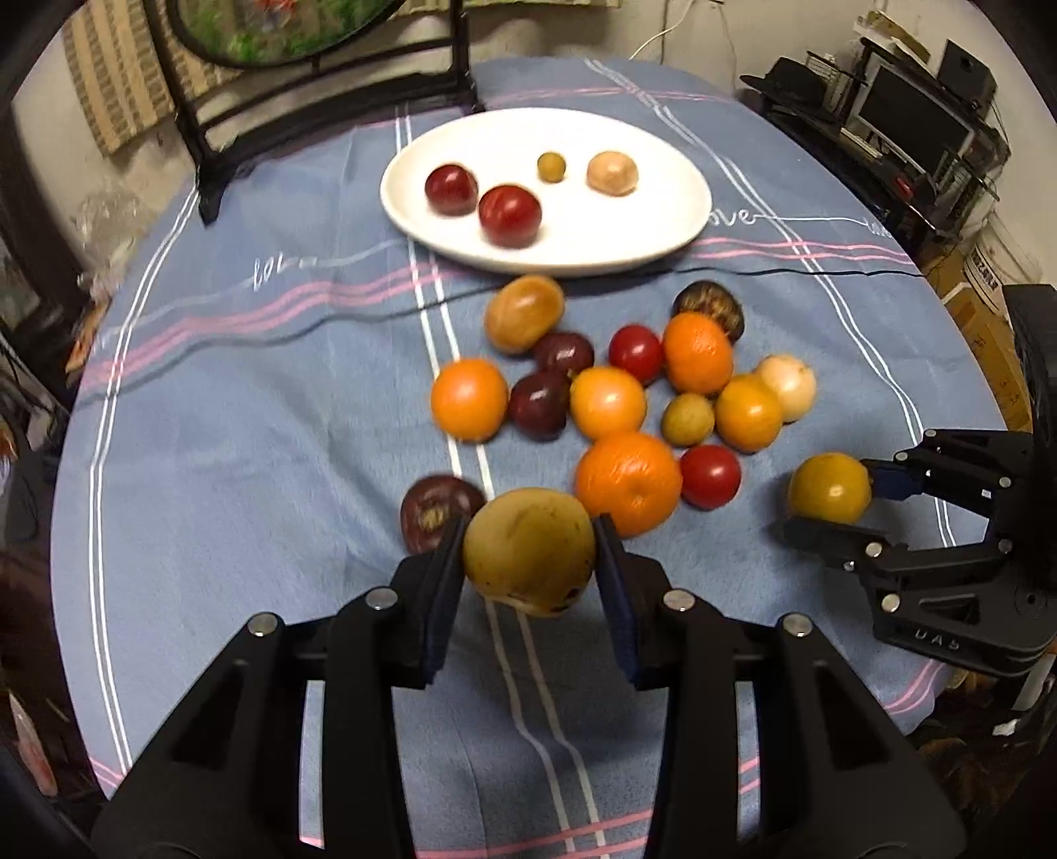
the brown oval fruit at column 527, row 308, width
0.033 m
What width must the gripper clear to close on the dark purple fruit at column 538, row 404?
0.028 m
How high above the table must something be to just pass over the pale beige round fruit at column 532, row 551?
0.081 m
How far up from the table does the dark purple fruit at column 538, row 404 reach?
0.019 m
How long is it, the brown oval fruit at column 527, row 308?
0.046 m
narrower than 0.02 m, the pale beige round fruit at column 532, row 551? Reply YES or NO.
NO
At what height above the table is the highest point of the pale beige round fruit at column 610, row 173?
0.031 m
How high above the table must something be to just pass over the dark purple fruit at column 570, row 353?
0.017 m
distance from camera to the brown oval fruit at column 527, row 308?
0.197 m
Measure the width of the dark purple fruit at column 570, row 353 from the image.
0.031 m
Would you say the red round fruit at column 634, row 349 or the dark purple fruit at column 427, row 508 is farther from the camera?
the red round fruit
